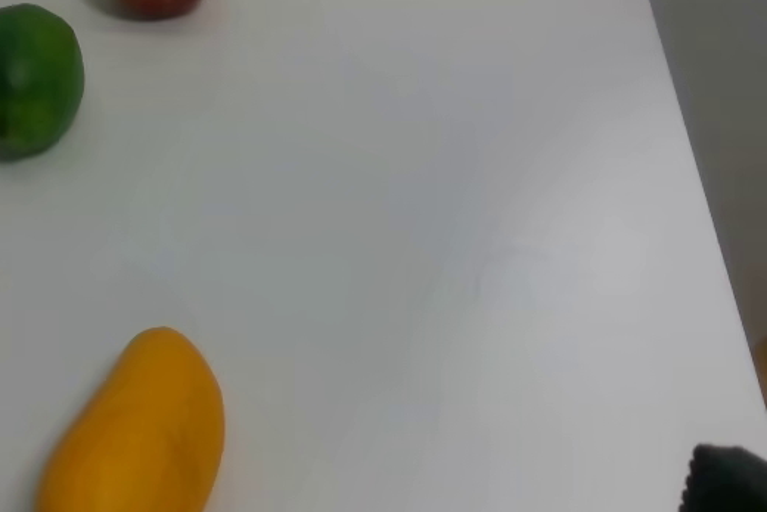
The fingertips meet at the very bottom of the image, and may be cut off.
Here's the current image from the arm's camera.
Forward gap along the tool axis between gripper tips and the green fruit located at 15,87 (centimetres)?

About 35.7 centimetres

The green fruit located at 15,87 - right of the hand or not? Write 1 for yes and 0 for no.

0

